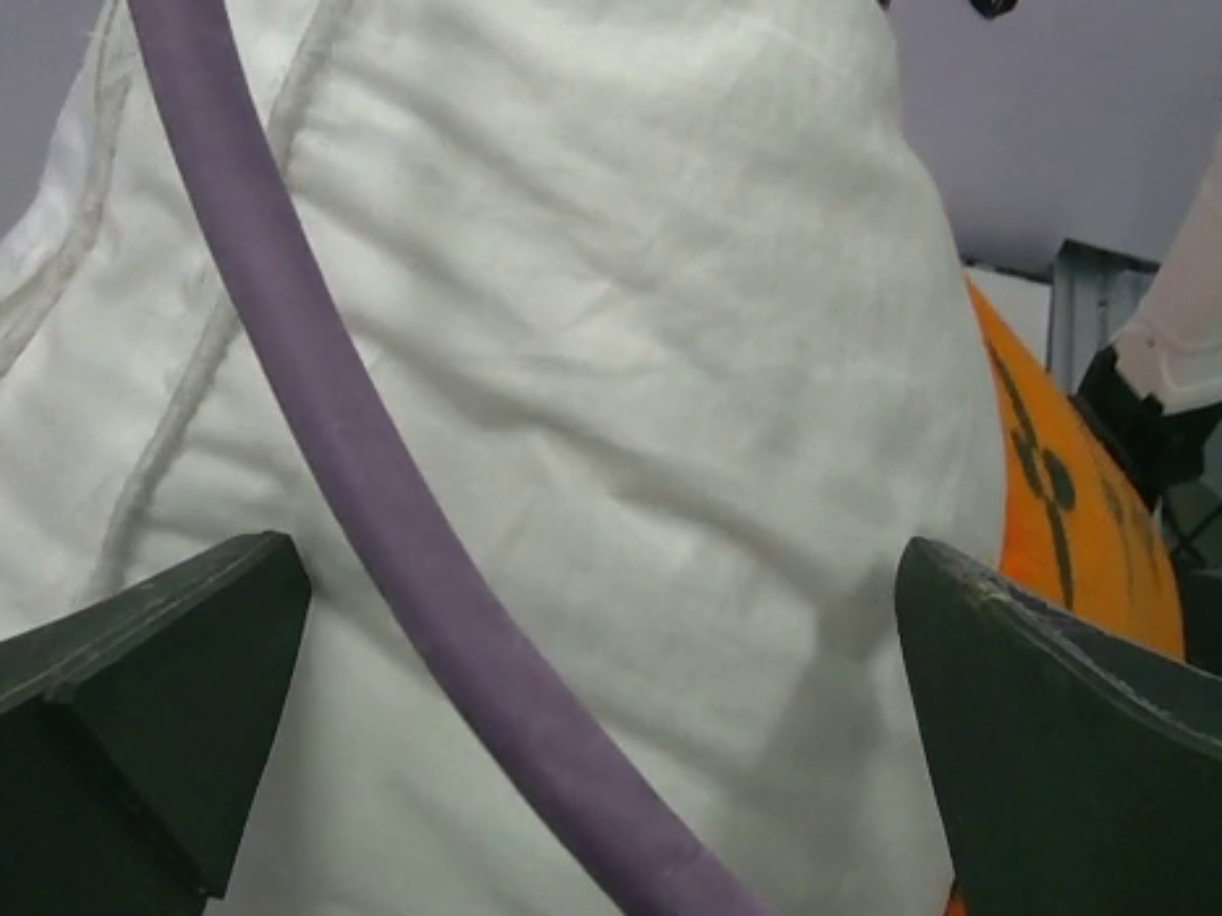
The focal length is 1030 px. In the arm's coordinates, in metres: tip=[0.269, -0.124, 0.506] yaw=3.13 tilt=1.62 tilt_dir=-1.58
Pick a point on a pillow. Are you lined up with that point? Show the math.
Pillow: at (571, 51)
Going straight down, the gripper lands at: (585, 547)
Error right in the image ≈ -0.004 m
Error up in the image ≈ 0.058 m
Image right, in the arm's axes = (cos(yaw), sin(yaw)) = (cos(3.13), sin(3.13)) = (-1.000, 0.012)
Image up, in the arm's axes = (-sin(yaw), cos(yaw)) = (-0.012, -1.000)
Move = error right × image right + error up × image up = -0.004 × (-1.000, 0.012) + 0.058 × (-0.012, -1.000) = (0.003, -0.058) m
Goal = tip + move = (0.269, -0.124) + (0.003, -0.058) = (0.272, -0.182) m
Distance to move = √(0.003² + (-0.058)²) = 0.058 m
Lined up (within 0.02 m)? 0.058 ≥ 0.02, so no
